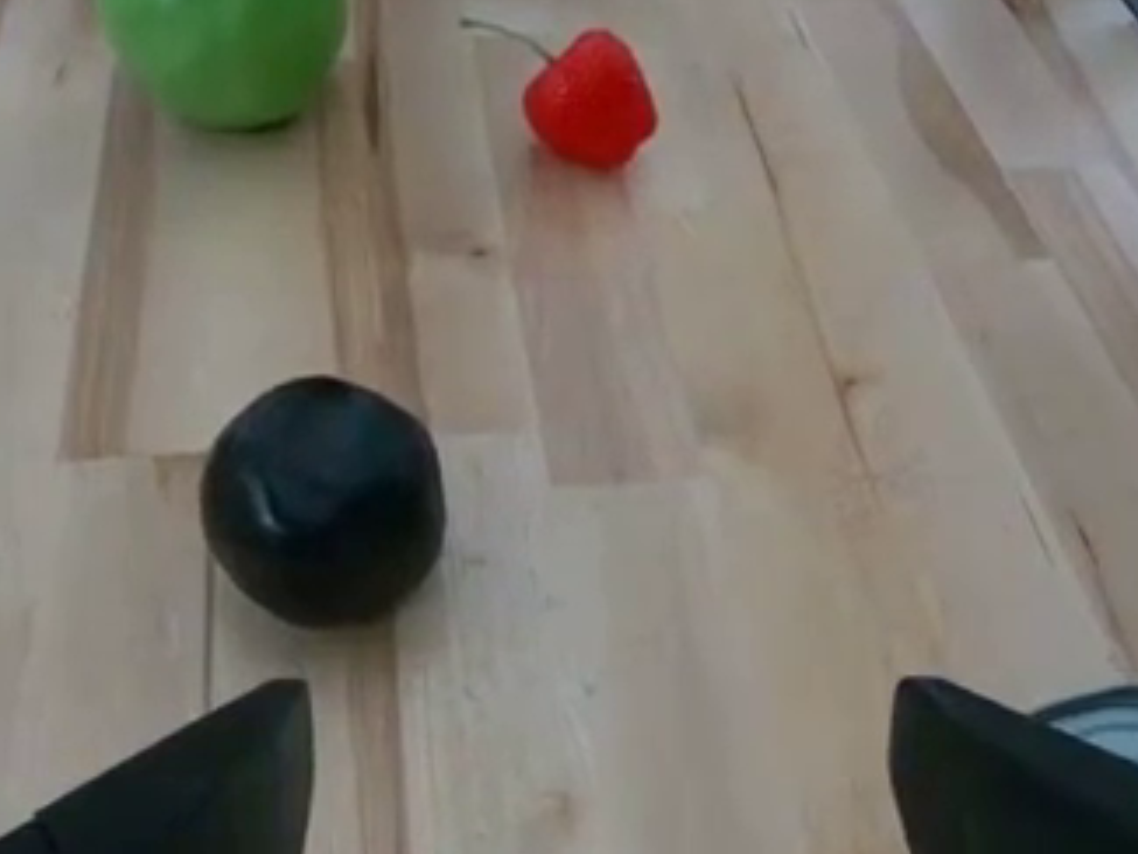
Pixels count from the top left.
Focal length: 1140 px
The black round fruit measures 5.4 centimetres across.
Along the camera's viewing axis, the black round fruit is 24.5 centimetres out.
